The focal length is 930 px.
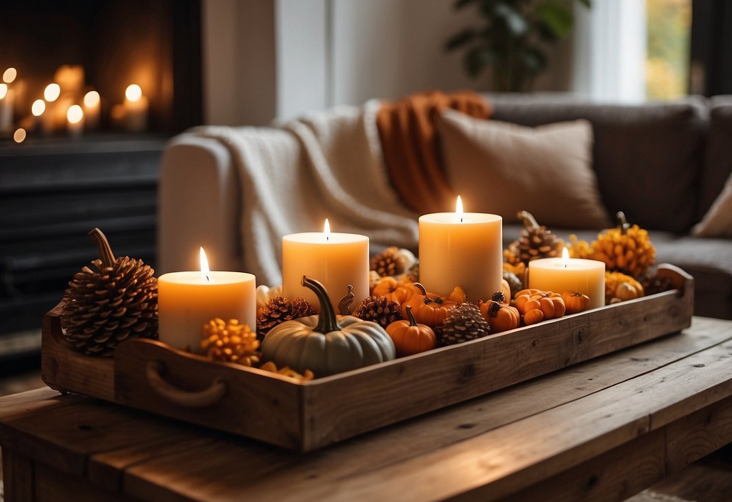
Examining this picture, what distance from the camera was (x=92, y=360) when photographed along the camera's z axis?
1145mm

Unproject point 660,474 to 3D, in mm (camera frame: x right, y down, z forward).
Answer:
(379, 288, 1192)

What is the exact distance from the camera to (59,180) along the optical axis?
9.77 feet

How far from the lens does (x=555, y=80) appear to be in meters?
4.16

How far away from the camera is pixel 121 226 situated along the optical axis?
10.6 ft

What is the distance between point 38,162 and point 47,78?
0.44 meters

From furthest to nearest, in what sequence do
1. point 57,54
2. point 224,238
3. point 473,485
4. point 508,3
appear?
point 508,3 → point 57,54 → point 224,238 → point 473,485

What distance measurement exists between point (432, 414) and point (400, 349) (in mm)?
89

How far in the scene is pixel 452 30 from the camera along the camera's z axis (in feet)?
14.1

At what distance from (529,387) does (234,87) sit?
8.95ft

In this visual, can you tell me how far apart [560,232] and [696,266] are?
22.6 inches

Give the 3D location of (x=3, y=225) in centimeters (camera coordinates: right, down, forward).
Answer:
(-112, -8, 288)

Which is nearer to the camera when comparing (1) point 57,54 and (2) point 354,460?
(2) point 354,460

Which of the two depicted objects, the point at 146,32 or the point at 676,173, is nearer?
the point at 676,173

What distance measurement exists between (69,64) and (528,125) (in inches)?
63.5

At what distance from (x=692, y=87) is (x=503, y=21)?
2.62ft

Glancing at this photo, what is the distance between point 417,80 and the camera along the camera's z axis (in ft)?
14.0

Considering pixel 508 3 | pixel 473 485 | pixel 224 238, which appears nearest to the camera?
pixel 473 485

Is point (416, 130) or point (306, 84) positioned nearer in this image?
point (416, 130)

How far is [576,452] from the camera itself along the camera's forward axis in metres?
0.98

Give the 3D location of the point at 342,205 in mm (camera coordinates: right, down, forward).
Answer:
(-71, -136, 2760)

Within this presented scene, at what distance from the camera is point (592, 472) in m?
1.07

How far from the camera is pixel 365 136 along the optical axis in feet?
9.53
